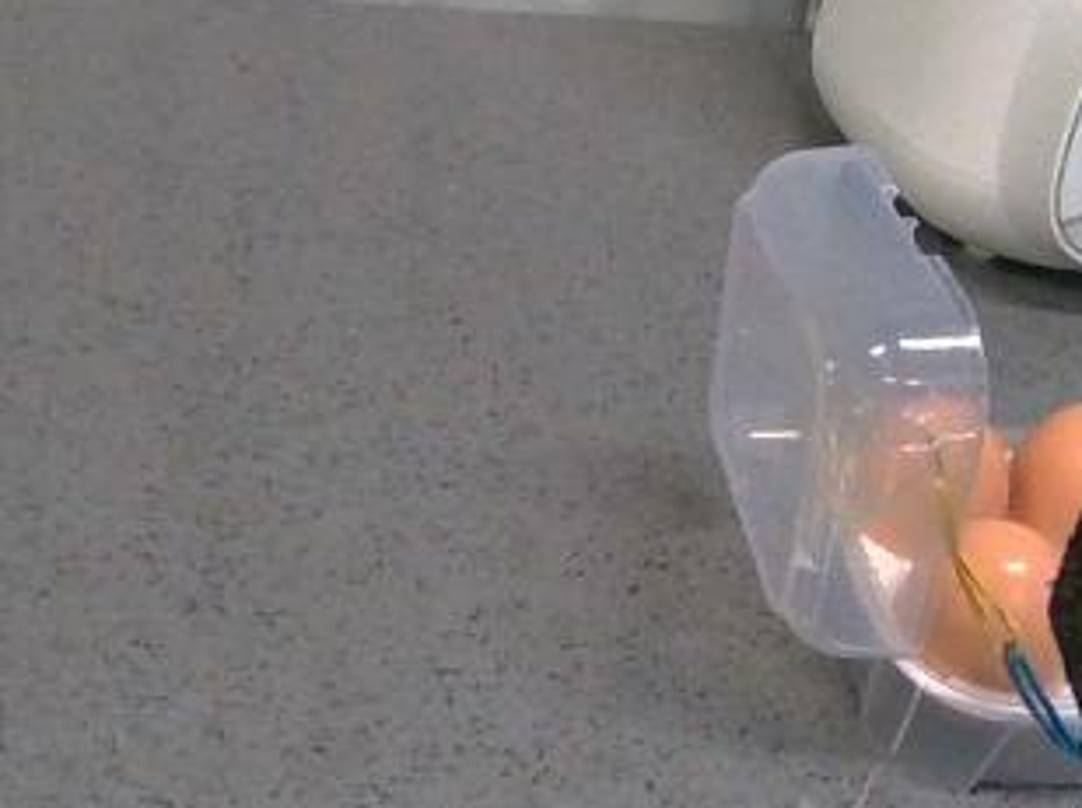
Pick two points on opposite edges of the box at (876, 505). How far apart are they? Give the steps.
Real size ≈ 16.3 cm
Edge pixels: (788, 154), (948, 789)
Size in the image = √((948 − 788)² + (789 − 154)²) = 655 px
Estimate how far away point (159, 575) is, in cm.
38.9
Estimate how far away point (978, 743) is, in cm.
33.9
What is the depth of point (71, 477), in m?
0.420
